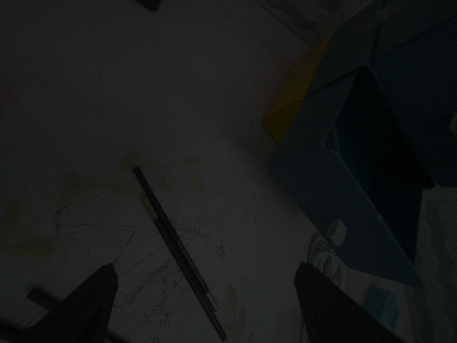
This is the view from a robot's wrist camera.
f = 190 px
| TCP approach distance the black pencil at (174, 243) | 9.0 cm |
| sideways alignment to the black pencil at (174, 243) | 3.4 cm left |
